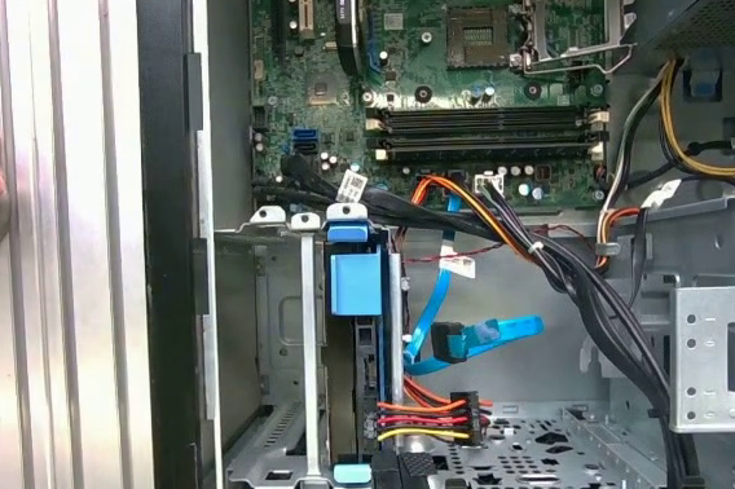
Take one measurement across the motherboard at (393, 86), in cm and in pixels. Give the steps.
Physical size ≈ 24.3 cm
Edges: (252, 86), (606, 86)
Apparent size = 606 − 252 = 354 px
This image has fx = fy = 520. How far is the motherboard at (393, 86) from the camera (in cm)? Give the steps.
Distance = focal length × physical size ÷ apparent size = 520 × 24.3 ÷ 354 = 35.7 cm
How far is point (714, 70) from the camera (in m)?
0.35
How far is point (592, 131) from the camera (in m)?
0.34
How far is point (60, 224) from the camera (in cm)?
39.1
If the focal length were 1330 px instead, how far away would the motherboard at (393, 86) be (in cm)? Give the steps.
Distance = focal length × physical size ÷ apparent size = 1330 × 24.3 ÷ 354 = 91.3 cm
